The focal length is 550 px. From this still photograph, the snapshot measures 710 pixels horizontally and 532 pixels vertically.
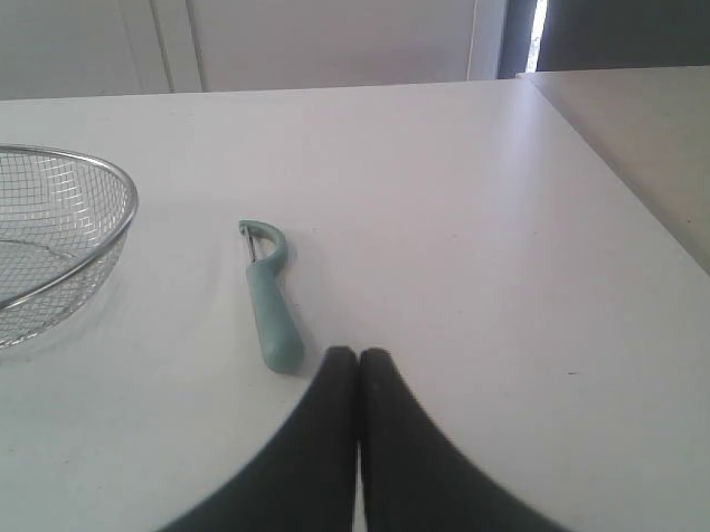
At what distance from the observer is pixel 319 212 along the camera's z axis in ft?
1.495

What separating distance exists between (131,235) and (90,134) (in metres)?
0.214

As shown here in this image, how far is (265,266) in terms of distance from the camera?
38.0cm

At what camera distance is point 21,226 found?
0.441 m

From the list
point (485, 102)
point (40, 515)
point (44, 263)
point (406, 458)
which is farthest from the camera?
point (485, 102)

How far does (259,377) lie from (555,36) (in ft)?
2.742

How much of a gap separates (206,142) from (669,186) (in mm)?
438

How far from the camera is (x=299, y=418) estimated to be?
0.087m

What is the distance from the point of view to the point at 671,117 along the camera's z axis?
59.2 cm

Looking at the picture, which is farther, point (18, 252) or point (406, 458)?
point (18, 252)

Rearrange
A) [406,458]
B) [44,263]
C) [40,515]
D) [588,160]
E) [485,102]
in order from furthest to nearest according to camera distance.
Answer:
[485,102] → [588,160] → [44,263] → [40,515] → [406,458]

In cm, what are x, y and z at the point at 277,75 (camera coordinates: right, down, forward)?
(-13.8, -34.0, 97.3)

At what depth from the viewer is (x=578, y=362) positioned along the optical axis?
0.324 m

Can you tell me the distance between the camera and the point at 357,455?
10.6 centimetres

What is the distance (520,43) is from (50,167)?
0.808m

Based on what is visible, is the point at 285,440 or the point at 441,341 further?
the point at 441,341

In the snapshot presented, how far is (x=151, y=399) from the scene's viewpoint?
0.311 meters

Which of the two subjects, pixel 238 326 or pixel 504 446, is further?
pixel 238 326

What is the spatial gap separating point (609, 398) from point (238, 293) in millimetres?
236

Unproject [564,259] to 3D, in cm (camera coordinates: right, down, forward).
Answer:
(15.1, -0.5, 39.9)

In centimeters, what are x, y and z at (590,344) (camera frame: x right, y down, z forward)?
(14.1, 4.7, 33.5)

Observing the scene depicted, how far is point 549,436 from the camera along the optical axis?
0.287m

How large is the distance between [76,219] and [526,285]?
340 millimetres
